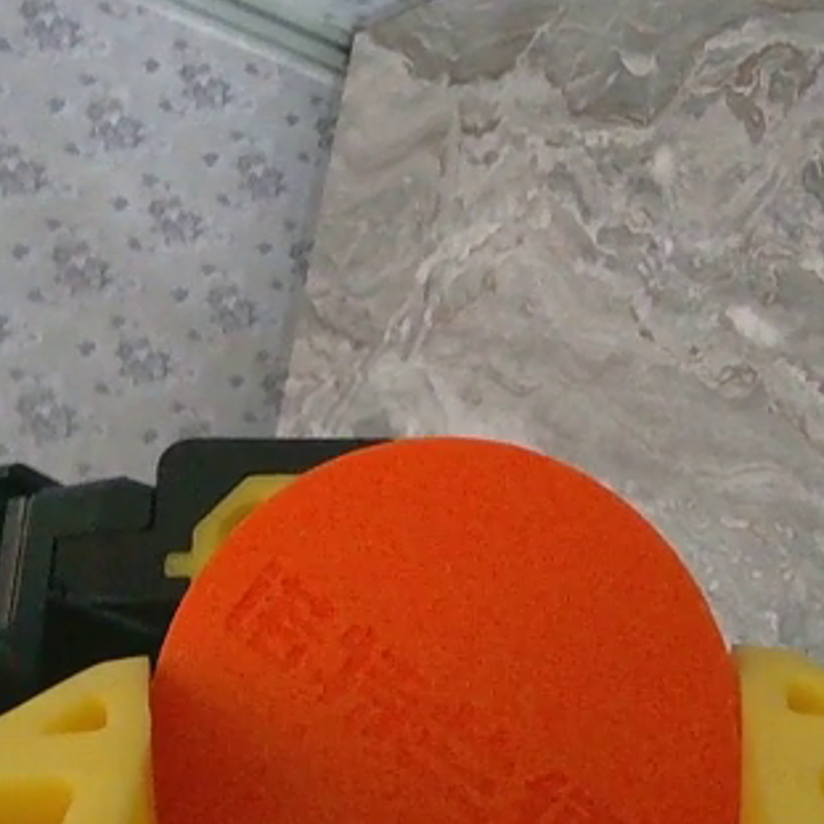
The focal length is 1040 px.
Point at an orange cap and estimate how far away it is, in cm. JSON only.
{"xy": [451, 740], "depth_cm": 7.6}
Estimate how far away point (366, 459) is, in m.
0.083
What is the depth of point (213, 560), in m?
0.082
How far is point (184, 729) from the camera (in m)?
0.077
